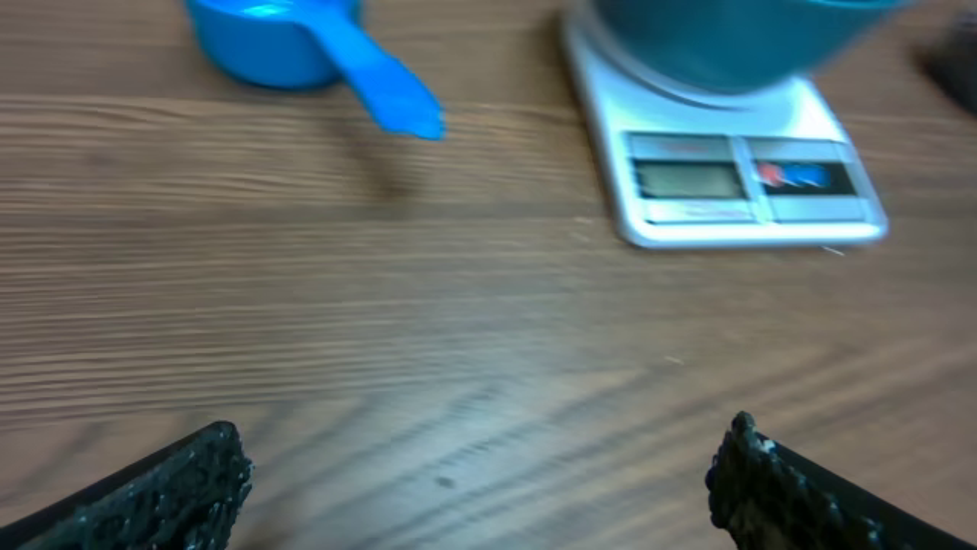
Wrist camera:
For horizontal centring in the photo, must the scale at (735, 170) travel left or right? left
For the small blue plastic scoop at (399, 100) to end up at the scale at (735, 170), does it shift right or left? right
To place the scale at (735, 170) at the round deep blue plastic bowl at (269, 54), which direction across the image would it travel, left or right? left
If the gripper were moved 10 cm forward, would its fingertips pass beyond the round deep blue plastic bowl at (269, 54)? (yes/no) no
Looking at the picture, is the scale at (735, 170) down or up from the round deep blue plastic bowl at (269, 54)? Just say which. down
